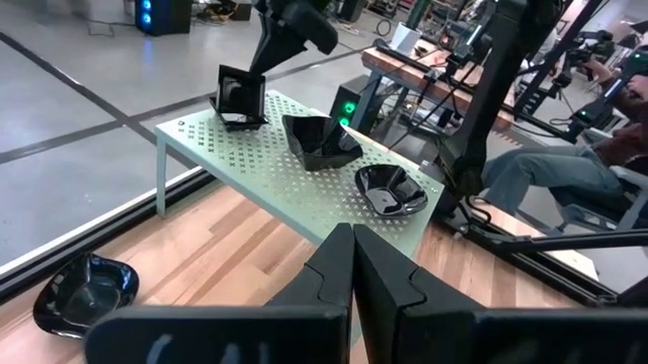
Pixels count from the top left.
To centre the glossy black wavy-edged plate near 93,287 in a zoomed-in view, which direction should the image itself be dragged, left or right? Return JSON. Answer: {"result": "right"}
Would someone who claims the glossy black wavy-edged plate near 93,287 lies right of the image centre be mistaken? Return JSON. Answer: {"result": "yes"}
